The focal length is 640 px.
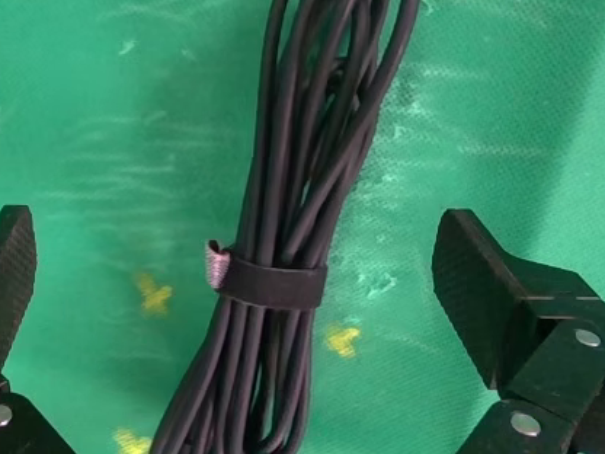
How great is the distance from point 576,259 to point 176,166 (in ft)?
0.419

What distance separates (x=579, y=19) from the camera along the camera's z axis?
0.630 ft

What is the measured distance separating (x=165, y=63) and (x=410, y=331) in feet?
0.384

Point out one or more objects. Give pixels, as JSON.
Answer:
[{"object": "data cable", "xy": [311, 182]}]

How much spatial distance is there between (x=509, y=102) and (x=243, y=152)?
0.080 m

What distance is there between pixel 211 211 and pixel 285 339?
0.046m

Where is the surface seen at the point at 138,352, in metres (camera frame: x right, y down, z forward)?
(-0.057, 0.043, 0.215)

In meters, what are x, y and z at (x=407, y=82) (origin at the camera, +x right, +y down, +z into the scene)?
(0.031, -0.044, 0.194)

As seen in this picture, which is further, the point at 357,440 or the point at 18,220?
the point at 357,440

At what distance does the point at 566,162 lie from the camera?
204 millimetres

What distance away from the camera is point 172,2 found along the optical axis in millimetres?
183

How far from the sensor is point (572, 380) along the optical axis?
0.334 feet

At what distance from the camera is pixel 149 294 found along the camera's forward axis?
0.209 metres

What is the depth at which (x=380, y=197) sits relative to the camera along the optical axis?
204mm

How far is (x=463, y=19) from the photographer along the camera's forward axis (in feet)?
0.623

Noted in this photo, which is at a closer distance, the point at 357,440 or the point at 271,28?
the point at 271,28

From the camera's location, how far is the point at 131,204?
0.200 meters
